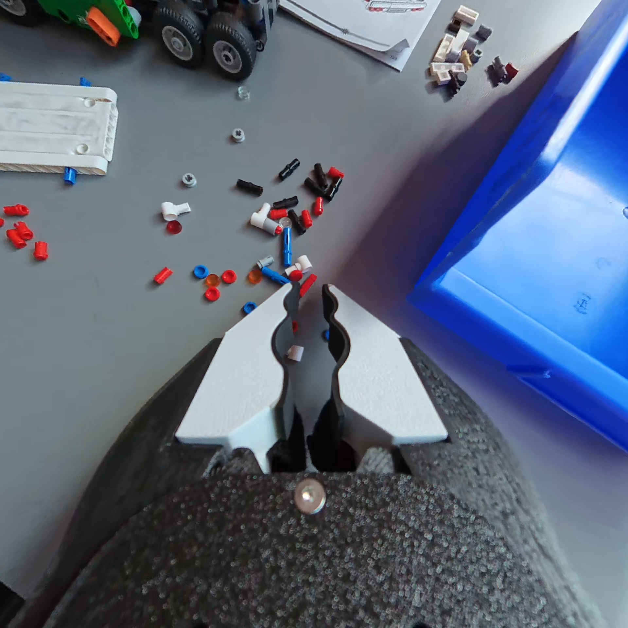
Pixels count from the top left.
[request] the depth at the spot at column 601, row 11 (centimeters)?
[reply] approximately 15.5 cm
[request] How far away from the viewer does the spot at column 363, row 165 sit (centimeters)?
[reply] approximately 17.7 cm
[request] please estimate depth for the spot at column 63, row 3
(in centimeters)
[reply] approximately 15.8 cm
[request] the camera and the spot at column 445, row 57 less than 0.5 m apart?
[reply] yes
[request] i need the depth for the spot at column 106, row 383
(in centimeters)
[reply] approximately 14.5 cm
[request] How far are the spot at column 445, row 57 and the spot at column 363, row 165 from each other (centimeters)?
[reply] approximately 10.9 cm
